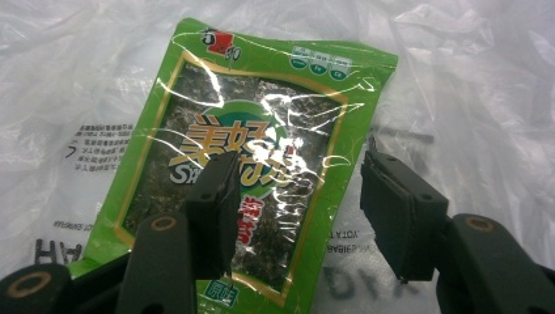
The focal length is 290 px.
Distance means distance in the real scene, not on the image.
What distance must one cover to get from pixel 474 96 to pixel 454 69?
15 millimetres

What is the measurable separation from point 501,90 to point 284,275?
4.62 inches

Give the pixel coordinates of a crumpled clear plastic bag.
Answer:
(458, 79)

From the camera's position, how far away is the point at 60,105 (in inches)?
6.19

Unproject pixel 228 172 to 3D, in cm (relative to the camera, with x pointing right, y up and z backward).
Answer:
(-1.5, -0.5, -8.6)

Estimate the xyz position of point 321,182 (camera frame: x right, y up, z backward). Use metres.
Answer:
(0.020, -0.011, -0.126)

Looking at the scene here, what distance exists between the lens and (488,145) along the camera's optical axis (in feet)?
0.39

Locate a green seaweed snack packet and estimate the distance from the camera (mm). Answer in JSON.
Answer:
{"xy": [242, 143], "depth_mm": 133}

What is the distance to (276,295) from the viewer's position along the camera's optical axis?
0.382ft

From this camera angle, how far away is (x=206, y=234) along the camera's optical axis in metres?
0.07

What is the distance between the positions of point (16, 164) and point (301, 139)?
0.511 ft

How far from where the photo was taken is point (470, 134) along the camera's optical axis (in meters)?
0.12

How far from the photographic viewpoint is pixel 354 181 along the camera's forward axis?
5.46 inches

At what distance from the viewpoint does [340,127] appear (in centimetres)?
13.0

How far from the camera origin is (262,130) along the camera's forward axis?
0.436 feet

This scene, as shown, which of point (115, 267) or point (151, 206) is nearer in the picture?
point (115, 267)

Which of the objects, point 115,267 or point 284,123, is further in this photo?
point 284,123

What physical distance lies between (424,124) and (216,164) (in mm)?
104
